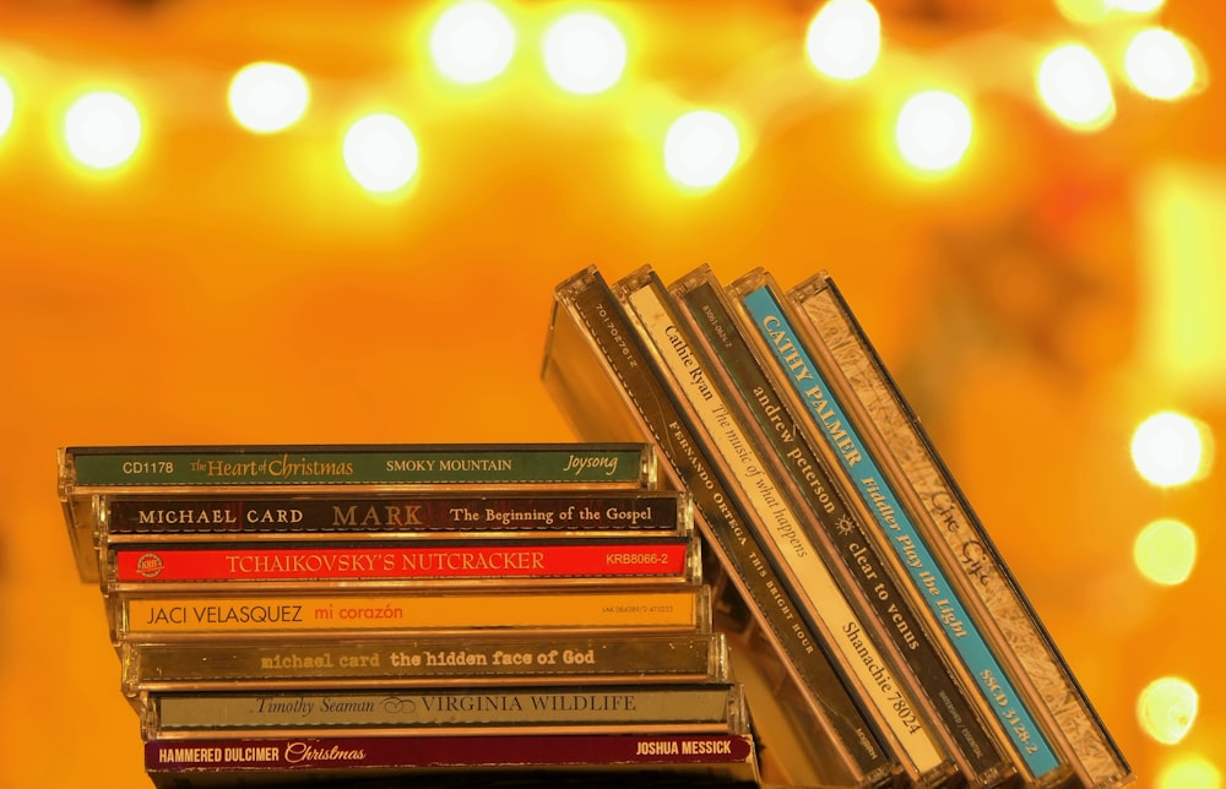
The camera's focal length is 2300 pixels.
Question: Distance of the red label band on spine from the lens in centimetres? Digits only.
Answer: 47.4

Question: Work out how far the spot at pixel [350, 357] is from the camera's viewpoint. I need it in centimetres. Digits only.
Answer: 61.4

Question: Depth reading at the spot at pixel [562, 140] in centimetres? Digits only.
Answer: 63.9

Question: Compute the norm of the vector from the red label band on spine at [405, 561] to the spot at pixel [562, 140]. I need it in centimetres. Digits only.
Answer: 19.8

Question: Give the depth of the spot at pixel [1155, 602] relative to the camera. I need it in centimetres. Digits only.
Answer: 60.9

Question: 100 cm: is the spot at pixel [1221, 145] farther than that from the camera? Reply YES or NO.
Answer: NO

